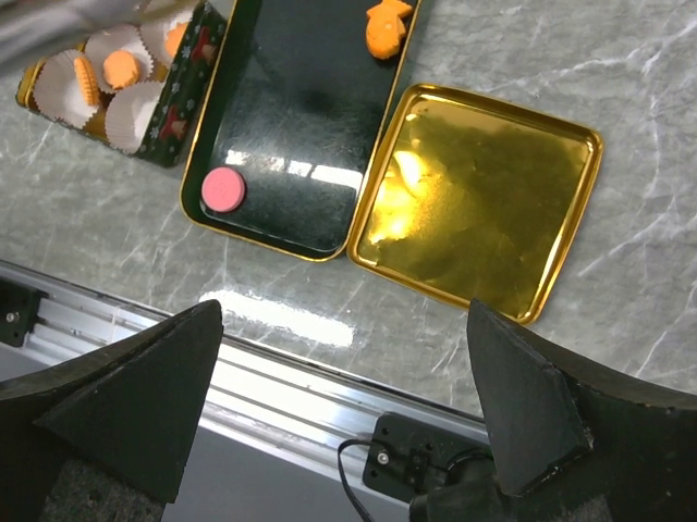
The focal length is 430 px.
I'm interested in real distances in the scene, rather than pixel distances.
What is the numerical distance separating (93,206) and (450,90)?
40.2 centimetres

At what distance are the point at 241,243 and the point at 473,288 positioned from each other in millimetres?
229

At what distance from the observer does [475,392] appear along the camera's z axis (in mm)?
373

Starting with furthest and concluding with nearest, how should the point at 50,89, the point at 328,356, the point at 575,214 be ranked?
the point at 50,89
the point at 328,356
the point at 575,214

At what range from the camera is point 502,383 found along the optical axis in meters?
0.111

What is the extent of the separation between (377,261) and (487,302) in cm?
10.3

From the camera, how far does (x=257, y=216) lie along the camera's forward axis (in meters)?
0.423

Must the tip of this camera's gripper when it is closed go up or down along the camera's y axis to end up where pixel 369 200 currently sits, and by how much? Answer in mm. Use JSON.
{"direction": "up", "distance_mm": 72}

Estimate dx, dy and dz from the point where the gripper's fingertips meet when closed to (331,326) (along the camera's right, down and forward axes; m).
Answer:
(-0.019, 0.046, 0.256)

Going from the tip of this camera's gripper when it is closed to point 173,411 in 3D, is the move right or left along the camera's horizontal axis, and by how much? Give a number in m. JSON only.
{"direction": "left", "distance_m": 0.043}

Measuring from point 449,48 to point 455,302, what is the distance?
23.2cm

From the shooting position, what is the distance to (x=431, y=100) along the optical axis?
38.8cm

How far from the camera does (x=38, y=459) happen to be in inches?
2.58

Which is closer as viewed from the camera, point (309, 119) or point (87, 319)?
point (309, 119)

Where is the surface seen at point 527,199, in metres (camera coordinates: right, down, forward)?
(0.146, -0.051, 0.366)

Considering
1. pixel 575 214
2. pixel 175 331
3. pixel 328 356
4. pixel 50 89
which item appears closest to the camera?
pixel 175 331

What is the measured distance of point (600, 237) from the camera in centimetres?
35.3

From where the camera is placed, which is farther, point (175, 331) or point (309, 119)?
point (309, 119)

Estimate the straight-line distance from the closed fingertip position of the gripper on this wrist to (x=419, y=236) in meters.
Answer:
0.247

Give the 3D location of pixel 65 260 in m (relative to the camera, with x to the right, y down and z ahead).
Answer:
(-0.332, 0.002, 0.483)

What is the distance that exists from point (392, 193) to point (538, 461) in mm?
320

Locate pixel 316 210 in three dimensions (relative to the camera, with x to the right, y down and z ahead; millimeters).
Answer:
(-39, -46, 409)

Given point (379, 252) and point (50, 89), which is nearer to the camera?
point (379, 252)

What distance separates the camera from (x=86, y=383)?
7.8cm

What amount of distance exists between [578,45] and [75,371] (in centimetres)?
42.5

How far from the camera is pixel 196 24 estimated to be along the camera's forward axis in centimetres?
39.7

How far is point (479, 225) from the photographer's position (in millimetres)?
374
